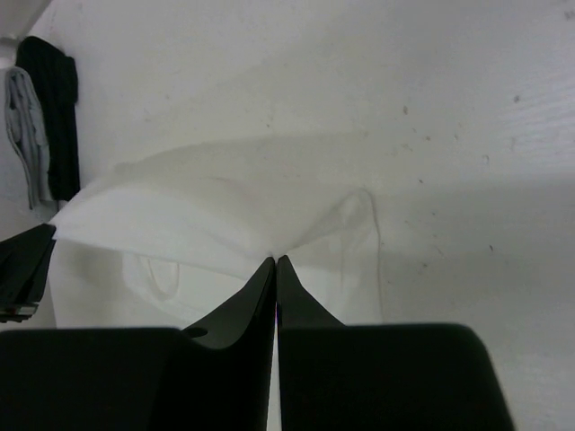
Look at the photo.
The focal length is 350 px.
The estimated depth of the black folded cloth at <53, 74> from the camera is 17.9 inches.
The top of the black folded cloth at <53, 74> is 1.7 inches above the table.
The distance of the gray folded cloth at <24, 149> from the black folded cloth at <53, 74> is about 4.2 inches.
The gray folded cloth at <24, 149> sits 18.5 inches from the camera.
